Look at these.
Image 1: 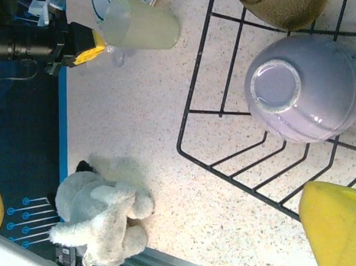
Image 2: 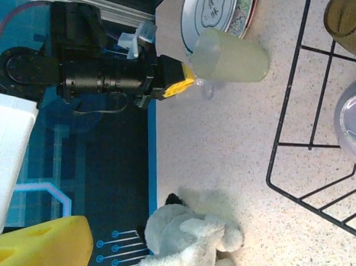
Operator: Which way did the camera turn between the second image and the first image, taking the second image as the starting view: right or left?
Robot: right
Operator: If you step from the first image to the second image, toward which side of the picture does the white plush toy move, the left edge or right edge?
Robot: right edge
